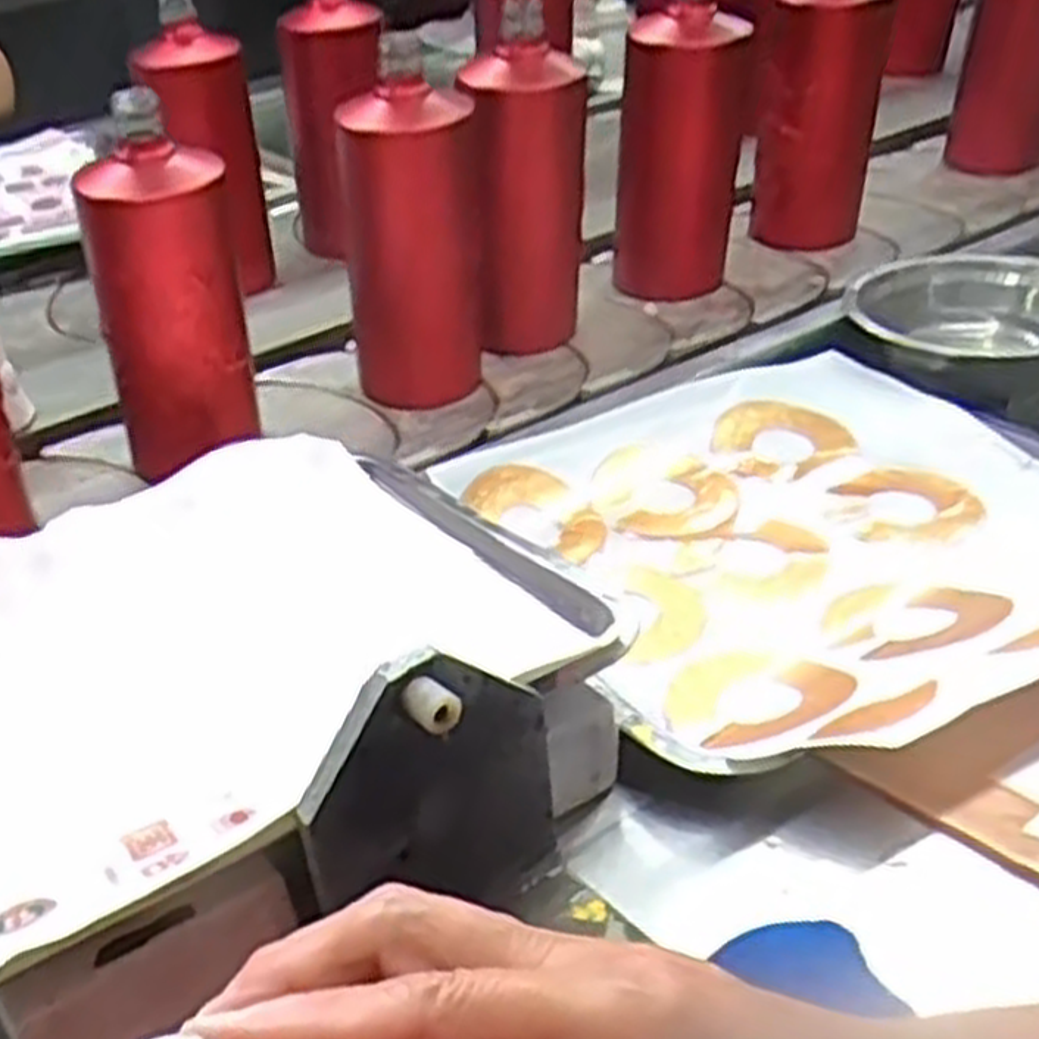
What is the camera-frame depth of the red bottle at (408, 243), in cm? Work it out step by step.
Edge pixels: (401, 31), (415, 410)
Physical span across the line of sight ~ 23.9 cm
Span in pixels = sqrt((415 - 401)**2 + (410 - 31)**2) = 379 px
Focal length ~ 1190 px
Depth = focal length * physical span / span in pixels = 1190 * 23.9 / 379 = 75.0 cm
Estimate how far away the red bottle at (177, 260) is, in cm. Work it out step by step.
Edge pixels: (132, 85), (205, 455)
Physical span across the line of sight ~ 21.8 cm
Span in pixels = sqrt((205 - 132)**2 + (455 - 85)**2) = 377 px
Depth = focal length * physical span / span in pixels = 1190 * 21.8 / 377 = 68.8 cm
